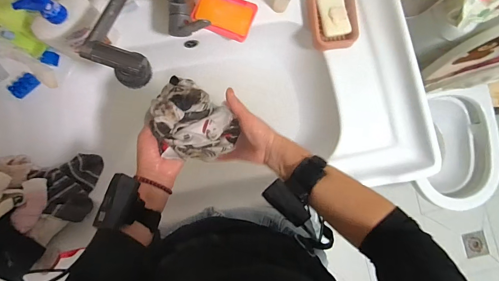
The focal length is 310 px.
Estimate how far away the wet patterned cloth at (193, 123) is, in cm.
48.4
